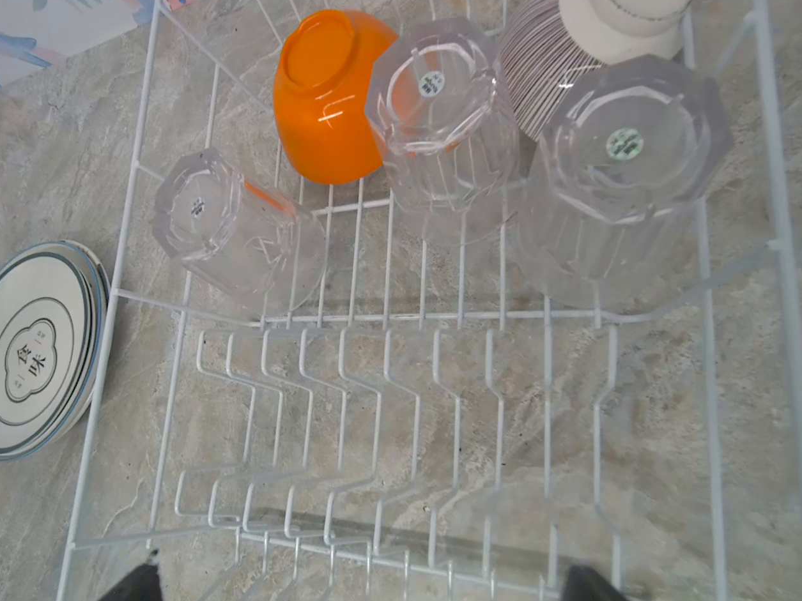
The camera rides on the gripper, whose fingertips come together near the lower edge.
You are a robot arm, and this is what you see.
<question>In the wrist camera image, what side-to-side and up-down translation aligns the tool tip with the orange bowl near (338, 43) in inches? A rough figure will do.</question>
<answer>0 to the left / 5 up</answer>
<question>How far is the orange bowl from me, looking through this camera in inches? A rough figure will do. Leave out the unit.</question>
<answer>11</answer>
